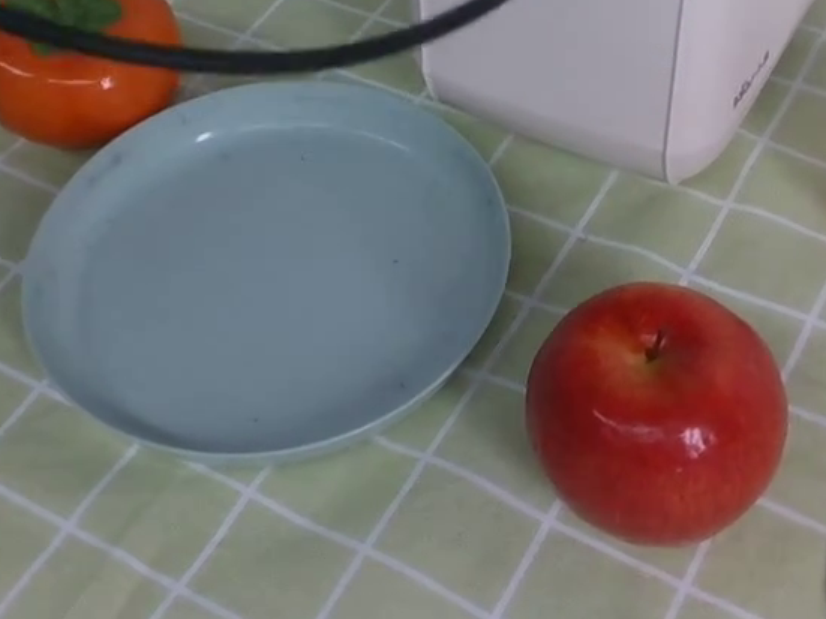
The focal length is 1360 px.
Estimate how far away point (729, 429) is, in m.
0.398
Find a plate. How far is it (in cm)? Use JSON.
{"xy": [269, 261], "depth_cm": 53.9}
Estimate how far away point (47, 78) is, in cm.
55.9
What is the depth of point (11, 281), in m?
0.551
